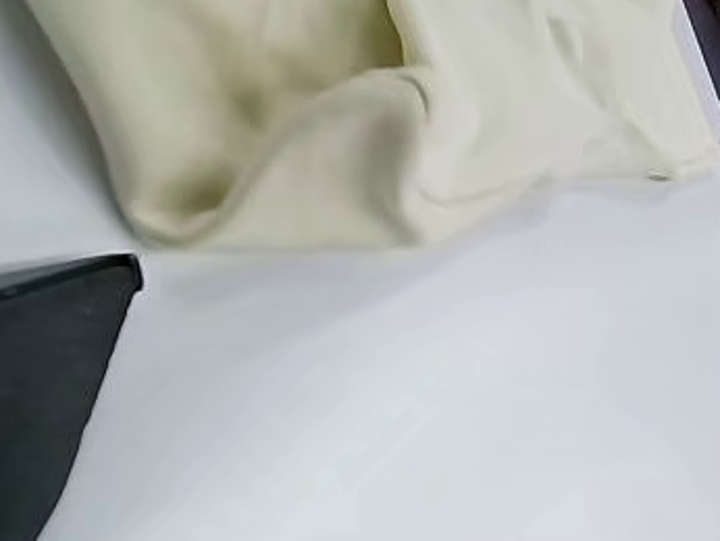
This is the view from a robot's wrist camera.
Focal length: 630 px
Which sits further from the lens, the point at 111,333 or the point at 350,40?
Options: the point at 350,40 | the point at 111,333
the point at 350,40

Determine whether the point at 1,252 is located at a distance greater than 60 mm from the camera.
Options: Yes | No
Yes

Please tell me the depth of the point at 319,3 as seen from the camera.
Options: 92 mm | 137 mm | 62 mm | 206 mm
137 mm

Compute the depth of the point at 227,136 in camera coordinates.
Options: 115 mm | 66 mm | 201 mm
115 mm

Camera distance of the point at 346,361?
Options: 133 mm | 81 mm
133 mm

